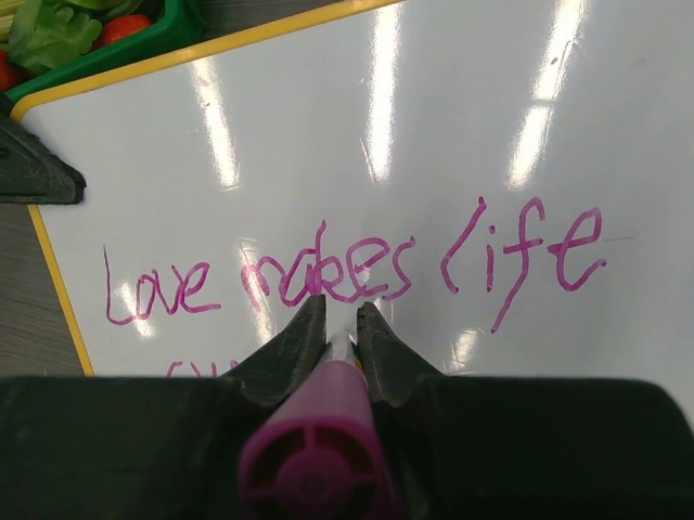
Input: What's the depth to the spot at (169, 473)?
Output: 3.0 cm.
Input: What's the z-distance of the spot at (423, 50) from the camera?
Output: 16.2 cm.
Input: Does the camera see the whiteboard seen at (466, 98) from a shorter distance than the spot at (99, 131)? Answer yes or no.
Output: Yes.
